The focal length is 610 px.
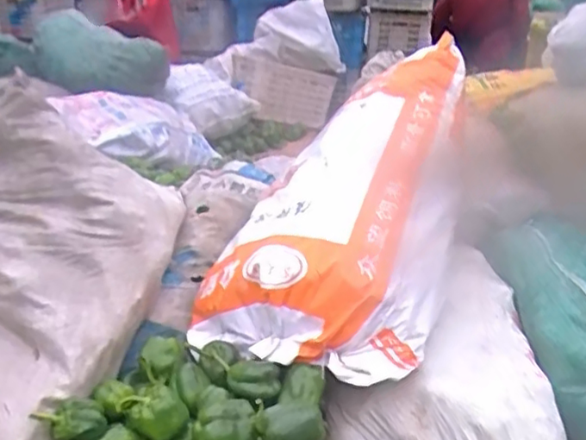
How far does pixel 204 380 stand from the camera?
1014 millimetres

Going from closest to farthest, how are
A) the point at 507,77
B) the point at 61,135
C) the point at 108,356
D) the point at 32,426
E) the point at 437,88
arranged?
1. the point at 32,426
2. the point at 108,356
3. the point at 61,135
4. the point at 437,88
5. the point at 507,77

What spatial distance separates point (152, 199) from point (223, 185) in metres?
0.324

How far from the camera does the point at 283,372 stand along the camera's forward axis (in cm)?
100.6

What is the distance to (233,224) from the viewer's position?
1.389 m

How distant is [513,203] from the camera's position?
1.418m

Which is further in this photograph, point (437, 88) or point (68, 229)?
point (437, 88)

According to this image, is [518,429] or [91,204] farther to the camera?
[91,204]

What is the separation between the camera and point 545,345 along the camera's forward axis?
3.811 feet

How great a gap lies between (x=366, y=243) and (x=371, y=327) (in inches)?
5.99

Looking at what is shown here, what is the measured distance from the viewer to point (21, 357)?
91.6 centimetres

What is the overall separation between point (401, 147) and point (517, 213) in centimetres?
32.4

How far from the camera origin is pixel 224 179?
146.9 centimetres

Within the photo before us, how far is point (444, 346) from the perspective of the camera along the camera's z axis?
41.69 inches

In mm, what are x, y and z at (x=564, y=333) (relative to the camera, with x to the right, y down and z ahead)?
(514, 215, 1164)

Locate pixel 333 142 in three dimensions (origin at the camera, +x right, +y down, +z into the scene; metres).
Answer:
(0.082, -0.157, 1.252)

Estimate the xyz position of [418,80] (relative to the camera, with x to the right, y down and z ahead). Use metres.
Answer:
(0.291, -0.323, 1.425)

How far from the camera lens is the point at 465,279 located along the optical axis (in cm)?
118.6

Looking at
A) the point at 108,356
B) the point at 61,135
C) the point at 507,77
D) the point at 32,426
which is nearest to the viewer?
the point at 32,426

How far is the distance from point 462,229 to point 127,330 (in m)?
0.723

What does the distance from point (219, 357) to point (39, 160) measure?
0.455 meters

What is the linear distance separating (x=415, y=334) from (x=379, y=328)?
72 mm

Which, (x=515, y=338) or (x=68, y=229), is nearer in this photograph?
(x=68, y=229)
